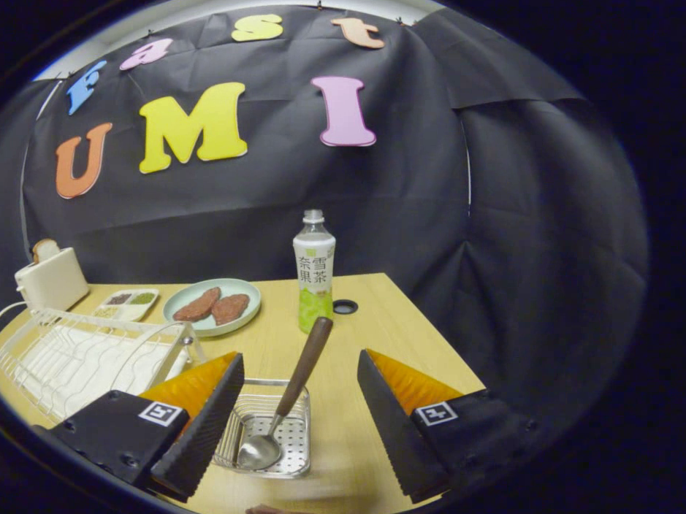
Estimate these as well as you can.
**camera to the drink bottle near <313, 279> distance pls
Options: 17.9 inches | 25.4 inches | 12.6 inches**
12.6 inches

**Distance, the drink bottle near <313, 279> to the small divided dish near <128, 304>?
Options: 10.3 inches | 18.8 inches | 34.5 inches**
18.8 inches

**Where along the depth axis is the small divided dish near <128, 304>, counting from the camera?
Options: 14.8 inches | 20.7 inches**
14.8 inches

**dist the spoon near <296, 382> to point <184, 336>?
Options: 7.9 inches | 3.6 inches**
7.9 inches

